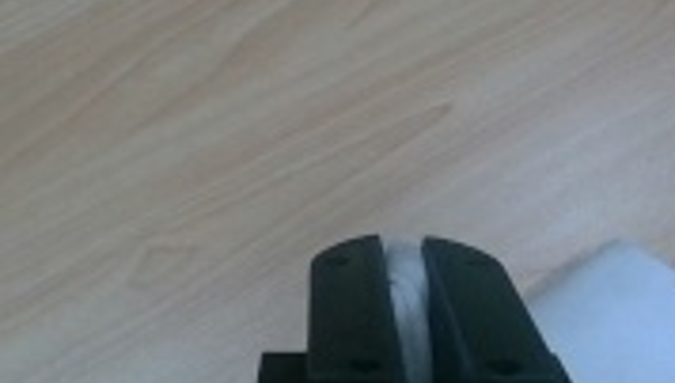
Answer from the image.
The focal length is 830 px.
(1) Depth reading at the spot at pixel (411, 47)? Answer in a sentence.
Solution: The depth of the spot at pixel (411, 47) is 28 cm.
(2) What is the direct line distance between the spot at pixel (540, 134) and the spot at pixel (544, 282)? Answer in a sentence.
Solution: The segment joining the spot at pixel (540, 134) and the spot at pixel (544, 282) has a length of 5 cm.
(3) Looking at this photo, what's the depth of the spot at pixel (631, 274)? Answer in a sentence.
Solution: From the viewpoint of this photo, the spot at pixel (631, 274) is 21 cm away.
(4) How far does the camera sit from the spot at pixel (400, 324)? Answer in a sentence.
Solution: From where the picture was taken, the spot at pixel (400, 324) is about 9 cm away.
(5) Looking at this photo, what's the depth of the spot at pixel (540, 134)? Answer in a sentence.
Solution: The depth of the spot at pixel (540, 134) is 26 cm.
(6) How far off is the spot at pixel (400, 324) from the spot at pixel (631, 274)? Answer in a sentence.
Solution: The 3D distance between the spot at pixel (631, 274) and the spot at pixel (400, 324) comes to 14 cm.
